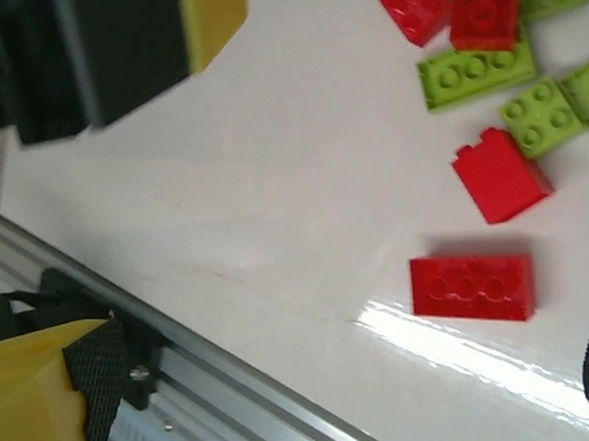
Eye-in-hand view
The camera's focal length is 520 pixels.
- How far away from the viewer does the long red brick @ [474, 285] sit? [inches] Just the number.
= 10.8
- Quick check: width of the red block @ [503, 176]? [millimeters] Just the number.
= 33
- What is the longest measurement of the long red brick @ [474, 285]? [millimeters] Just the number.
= 66
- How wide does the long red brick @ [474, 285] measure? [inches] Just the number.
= 1.3
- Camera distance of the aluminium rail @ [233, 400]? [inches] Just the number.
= 15.6
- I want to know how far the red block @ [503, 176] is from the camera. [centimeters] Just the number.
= 25.8
